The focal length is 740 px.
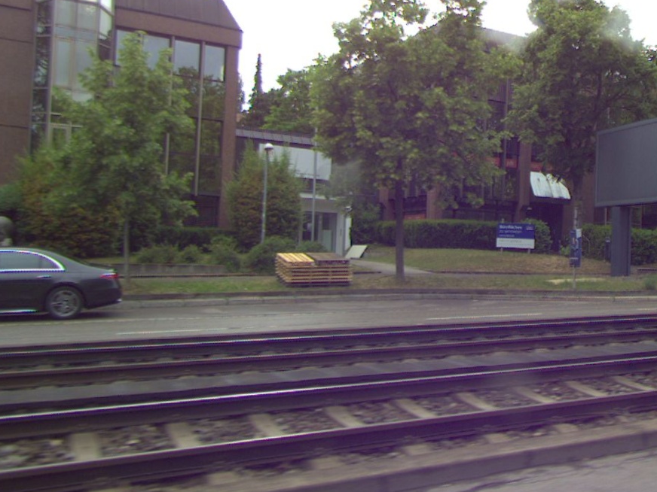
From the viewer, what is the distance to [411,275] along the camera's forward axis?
931 inches

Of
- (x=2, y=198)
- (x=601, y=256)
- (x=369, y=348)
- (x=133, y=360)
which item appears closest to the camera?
(x=133, y=360)

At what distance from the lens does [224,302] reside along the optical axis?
19.2m

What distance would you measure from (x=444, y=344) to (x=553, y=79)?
21592mm

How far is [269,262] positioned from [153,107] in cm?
734

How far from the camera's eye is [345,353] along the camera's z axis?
891 cm

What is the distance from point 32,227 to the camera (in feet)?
84.3

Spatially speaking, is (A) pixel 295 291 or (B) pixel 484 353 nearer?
(B) pixel 484 353

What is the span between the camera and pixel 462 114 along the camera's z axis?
21.3m

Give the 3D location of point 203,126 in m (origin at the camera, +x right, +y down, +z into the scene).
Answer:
(-6.09, -5.75, 38.50)

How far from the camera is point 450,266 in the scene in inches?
1086

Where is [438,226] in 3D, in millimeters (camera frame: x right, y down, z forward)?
(5189, -865, 34547)

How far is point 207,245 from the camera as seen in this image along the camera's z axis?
31.7m

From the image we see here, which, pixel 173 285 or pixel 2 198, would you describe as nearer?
pixel 173 285

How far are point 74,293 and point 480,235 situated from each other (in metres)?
22.1

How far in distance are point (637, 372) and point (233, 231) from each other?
25.5m

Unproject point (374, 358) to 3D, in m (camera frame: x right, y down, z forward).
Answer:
(0.56, 1.29, 8.92)

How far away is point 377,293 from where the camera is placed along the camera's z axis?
21.9 meters

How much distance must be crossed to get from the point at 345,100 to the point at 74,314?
10353 mm

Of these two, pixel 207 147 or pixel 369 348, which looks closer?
pixel 369 348

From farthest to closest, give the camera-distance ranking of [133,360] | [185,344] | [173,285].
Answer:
[173,285]
[185,344]
[133,360]

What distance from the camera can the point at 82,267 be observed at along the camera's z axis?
56.5ft

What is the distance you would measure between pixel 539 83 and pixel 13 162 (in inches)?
808
